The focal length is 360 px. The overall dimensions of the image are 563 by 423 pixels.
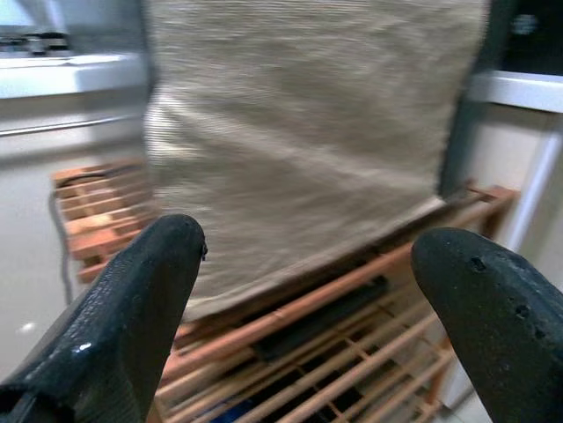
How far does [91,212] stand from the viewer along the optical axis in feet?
1.62

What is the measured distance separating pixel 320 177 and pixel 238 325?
0.512 ft

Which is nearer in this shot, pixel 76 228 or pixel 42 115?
pixel 76 228

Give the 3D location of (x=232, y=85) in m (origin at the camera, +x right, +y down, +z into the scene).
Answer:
(-0.033, -0.081, 0.237)

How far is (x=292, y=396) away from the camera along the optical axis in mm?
466

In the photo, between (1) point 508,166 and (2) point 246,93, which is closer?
(2) point 246,93

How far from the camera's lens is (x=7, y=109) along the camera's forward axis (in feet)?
1.79

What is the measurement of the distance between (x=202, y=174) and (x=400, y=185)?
230 mm

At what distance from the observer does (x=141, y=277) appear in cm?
6.7

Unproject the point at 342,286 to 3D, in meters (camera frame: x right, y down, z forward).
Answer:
(0.065, 0.086, 0.376)

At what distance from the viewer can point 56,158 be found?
60.5 cm

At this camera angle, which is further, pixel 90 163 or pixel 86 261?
pixel 90 163

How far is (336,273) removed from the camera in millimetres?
393

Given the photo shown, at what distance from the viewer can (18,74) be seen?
53.5 cm

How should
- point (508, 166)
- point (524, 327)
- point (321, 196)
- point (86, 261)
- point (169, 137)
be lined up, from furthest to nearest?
point (508, 166) → point (86, 261) → point (321, 196) → point (169, 137) → point (524, 327)

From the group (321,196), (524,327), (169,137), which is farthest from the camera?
(321,196)

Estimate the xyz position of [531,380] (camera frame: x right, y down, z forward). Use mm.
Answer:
(44, 31, 62)

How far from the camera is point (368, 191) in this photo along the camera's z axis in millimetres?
355

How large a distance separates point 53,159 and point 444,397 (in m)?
0.93

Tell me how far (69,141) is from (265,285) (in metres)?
0.49

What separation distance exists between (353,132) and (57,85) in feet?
1.67

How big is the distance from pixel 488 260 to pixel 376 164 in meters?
0.29

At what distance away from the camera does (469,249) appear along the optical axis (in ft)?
0.26
